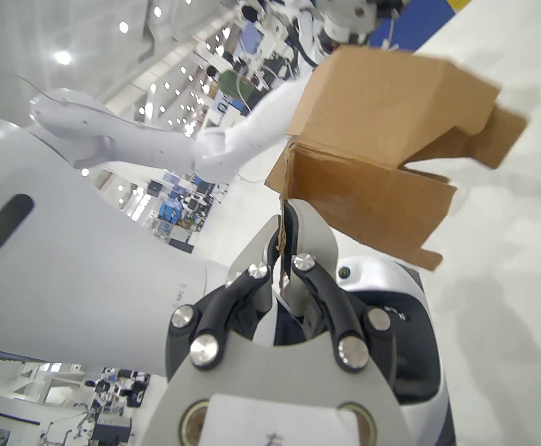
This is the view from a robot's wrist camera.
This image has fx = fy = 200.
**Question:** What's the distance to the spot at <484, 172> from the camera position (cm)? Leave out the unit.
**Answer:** 25.4

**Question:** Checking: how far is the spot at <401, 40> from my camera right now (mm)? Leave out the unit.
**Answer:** 1094

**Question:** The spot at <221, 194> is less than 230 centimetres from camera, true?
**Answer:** no

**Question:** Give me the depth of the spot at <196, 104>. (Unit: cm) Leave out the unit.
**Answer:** 573.2

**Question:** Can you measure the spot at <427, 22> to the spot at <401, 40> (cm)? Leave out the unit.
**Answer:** 14.2

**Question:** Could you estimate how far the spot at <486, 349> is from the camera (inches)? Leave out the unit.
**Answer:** 7.4

